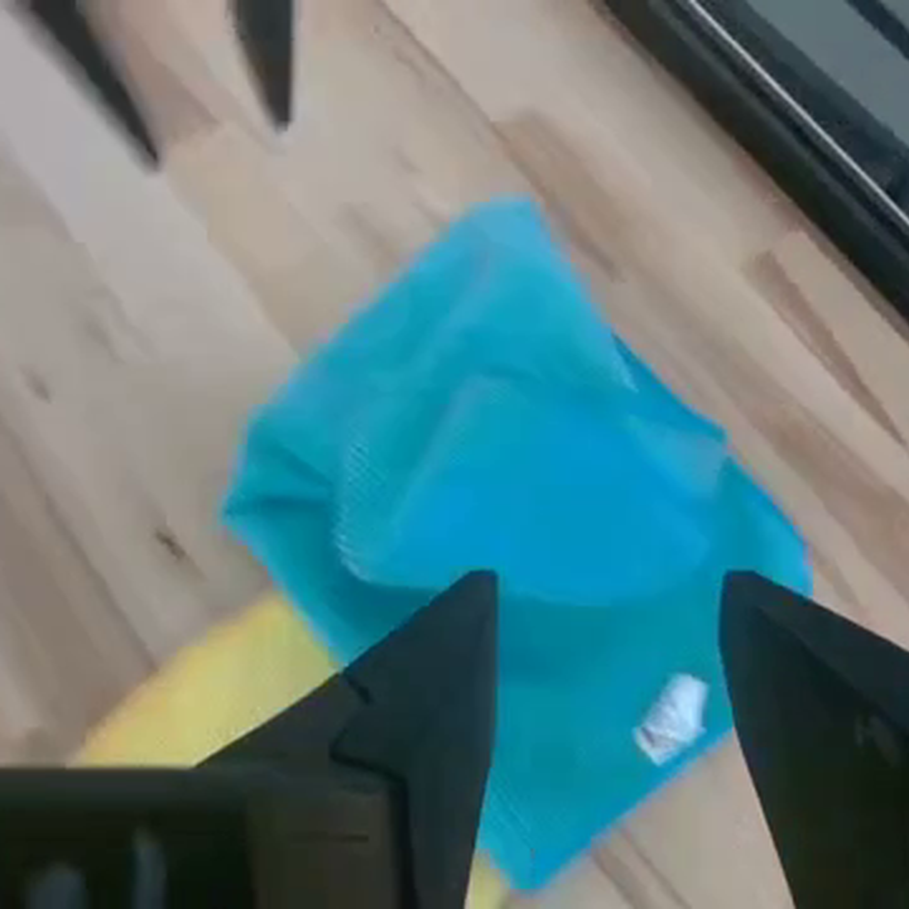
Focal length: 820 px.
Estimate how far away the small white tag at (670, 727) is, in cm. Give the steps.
Physical size: about 3.0 cm
Edges: (649, 759), (702, 682)
Apparent size = sqrt((702 - 649)^2 + (759 - 682)^2) = 93 px
Distance from the camera = focal length * physical size / apparent size = 820 * 3.0 / 93 = 26.5 cm
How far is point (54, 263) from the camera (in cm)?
30.3
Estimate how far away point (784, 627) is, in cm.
8.5
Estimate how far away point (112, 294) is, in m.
0.302
